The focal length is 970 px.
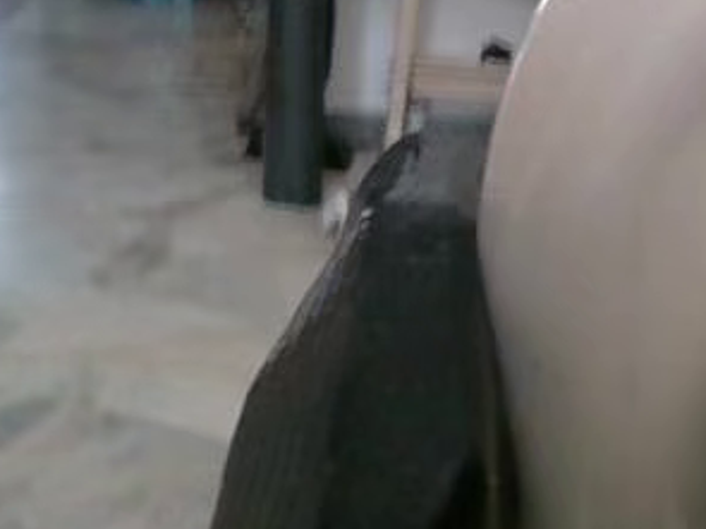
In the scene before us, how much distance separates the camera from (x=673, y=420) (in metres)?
0.07

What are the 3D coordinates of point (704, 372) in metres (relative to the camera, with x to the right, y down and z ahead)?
(0.024, 0.007, 0.065)

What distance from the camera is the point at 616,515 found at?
0.235 feet

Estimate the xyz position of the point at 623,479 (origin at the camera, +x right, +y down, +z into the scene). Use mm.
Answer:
(20, 15, 70)

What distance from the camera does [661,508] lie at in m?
0.07

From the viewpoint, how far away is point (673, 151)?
0.06 metres

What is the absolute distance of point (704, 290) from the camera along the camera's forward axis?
62mm

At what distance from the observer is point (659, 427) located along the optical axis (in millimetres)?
67

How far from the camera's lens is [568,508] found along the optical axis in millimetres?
72

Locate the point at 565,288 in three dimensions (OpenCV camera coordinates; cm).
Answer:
(1.4, 0.2, 6.4)

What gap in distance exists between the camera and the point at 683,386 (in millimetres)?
66

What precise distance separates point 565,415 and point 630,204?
0.02m

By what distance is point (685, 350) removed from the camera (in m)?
0.06
